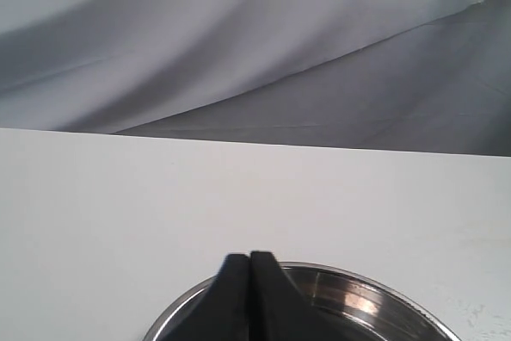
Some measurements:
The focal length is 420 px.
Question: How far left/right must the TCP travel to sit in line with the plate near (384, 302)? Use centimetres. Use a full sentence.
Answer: To line the gripper up with the plate near (384, 302), it needs to move 10.4 centimetres right.

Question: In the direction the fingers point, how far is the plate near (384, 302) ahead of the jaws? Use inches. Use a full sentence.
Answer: The remaining forward travel before the fingers are even with the plate near (384, 302) is 6.7 inches.

